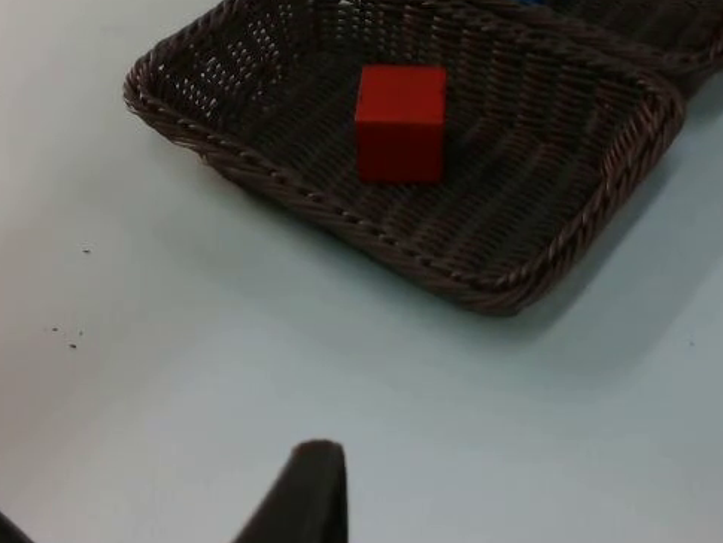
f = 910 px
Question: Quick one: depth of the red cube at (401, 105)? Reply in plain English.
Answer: The red cube at (401, 105) is at a depth of 51.2 cm.

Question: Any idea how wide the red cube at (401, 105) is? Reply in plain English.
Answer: The physical width of the red cube at (401, 105) comes out to 4.8 cm.

